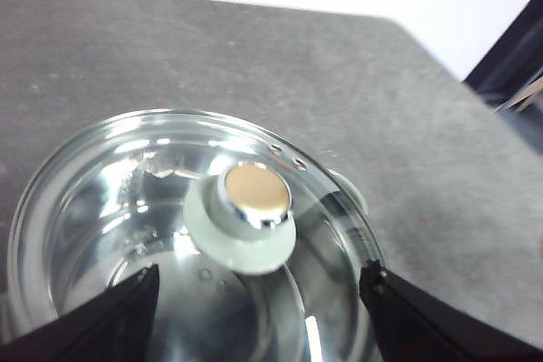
**Which way must the knob move to reach the lid, left or right?**
left

**In this wrist-camera image, is the knob farther from the camera than the lid or closer to it?**
closer

